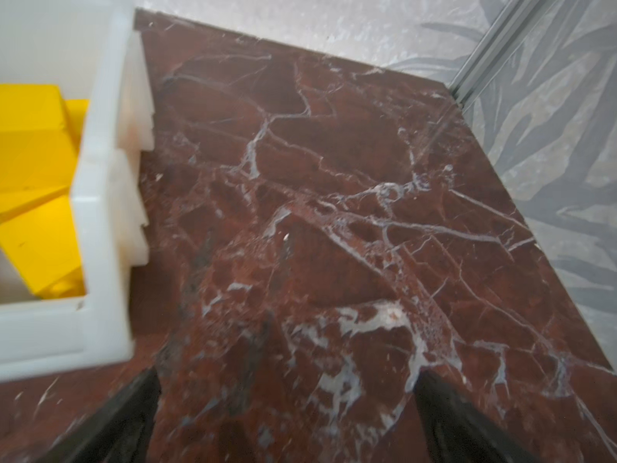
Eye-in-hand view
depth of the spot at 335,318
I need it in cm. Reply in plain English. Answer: The spot at 335,318 lies at roughly 16.9 centimetres from the camera.
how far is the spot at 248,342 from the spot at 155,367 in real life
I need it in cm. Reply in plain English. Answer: The real-world distance between the spot at 155,367 and the spot at 248,342 is approximately 4.8 centimetres.
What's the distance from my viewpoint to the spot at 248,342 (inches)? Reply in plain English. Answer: The depth of the spot at 248,342 is 5.7 inches.
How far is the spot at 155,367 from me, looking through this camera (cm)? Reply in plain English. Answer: The spot at 155,367 has a depth from the camera of 12.5 centimetres.
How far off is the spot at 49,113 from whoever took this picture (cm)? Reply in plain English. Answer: The spot at 49,113 sits 10.7 centimetres from the camera.
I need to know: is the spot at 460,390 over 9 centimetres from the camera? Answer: yes
